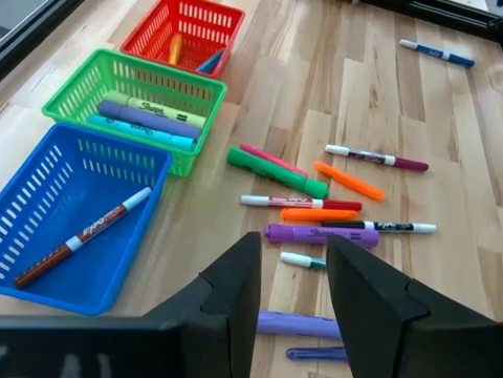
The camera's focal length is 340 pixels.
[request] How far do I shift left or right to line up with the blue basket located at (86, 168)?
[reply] Left: 19.8 cm.
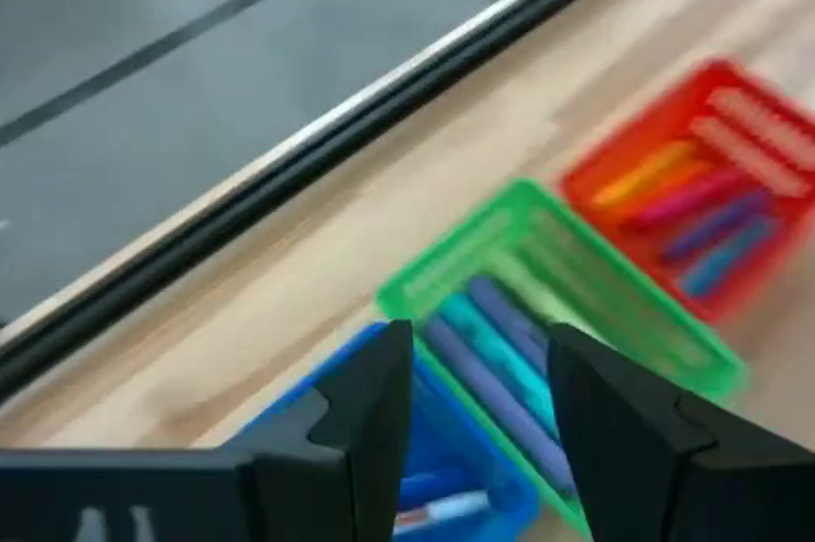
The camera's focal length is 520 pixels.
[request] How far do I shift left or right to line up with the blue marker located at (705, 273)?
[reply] Right: 15.3 cm.
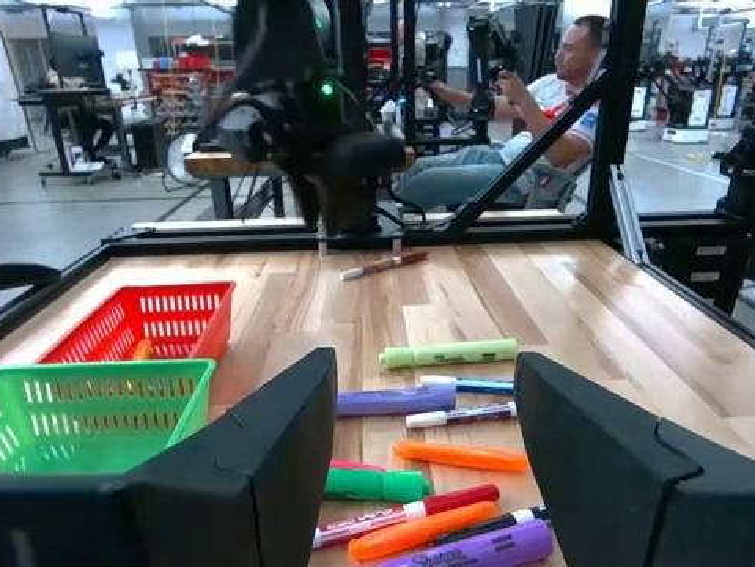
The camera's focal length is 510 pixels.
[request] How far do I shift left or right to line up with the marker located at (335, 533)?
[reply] Left: 4.1 cm.
